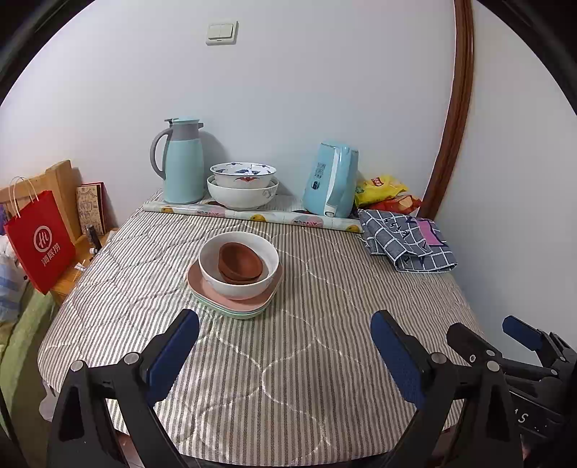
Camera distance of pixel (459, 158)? 21.6in.
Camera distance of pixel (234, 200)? 20.4in.
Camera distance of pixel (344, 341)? 12.3in.
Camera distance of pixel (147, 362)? 2.6in.
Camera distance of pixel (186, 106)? 20.4in.
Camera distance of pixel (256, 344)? 11.6in.
